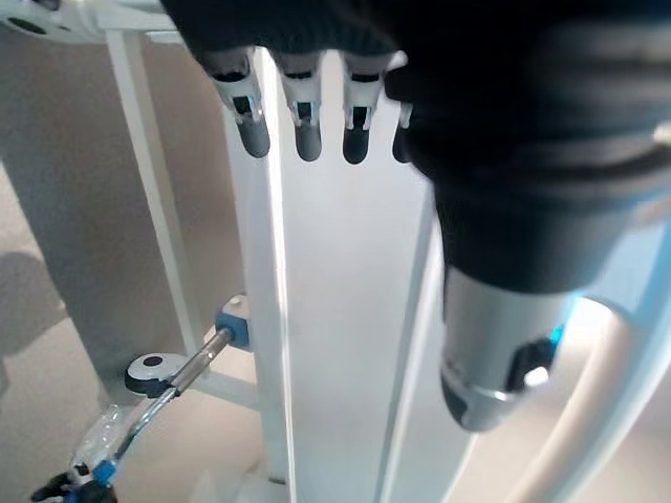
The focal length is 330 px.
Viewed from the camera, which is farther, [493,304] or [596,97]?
[493,304]

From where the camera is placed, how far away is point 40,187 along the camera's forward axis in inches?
20.15

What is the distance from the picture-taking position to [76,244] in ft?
1.891

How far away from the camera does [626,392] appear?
8.13 inches

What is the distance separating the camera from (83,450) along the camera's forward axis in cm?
64.6

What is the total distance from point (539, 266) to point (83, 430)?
87.2 cm

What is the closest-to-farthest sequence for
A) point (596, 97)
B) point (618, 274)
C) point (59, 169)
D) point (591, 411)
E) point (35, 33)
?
point (596, 97) < point (618, 274) < point (591, 411) < point (35, 33) < point (59, 169)

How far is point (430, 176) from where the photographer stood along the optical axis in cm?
6.4

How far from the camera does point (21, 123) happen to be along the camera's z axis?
18.49 inches

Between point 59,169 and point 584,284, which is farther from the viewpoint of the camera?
point 59,169

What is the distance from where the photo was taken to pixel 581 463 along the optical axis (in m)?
0.242

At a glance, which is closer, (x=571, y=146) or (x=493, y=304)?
(x=571, y=146)

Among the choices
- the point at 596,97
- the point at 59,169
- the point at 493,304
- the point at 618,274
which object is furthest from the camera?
the point at 59,169

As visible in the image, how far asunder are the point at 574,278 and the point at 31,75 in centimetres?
69.4

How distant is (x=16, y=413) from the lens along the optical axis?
54.4 centimetres

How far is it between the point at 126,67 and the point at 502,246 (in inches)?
20.83

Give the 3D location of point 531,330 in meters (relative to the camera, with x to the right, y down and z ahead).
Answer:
(0.040, 0.013, 0.070)

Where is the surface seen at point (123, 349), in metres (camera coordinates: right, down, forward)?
(-0.467, 0.171, 0.703)

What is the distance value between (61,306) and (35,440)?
246mm

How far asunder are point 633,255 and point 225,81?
0.720 feet

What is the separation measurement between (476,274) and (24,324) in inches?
28.30

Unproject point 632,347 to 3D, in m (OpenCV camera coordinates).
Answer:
(0.174, 0.047, 0.197)

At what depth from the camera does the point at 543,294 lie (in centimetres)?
6.4
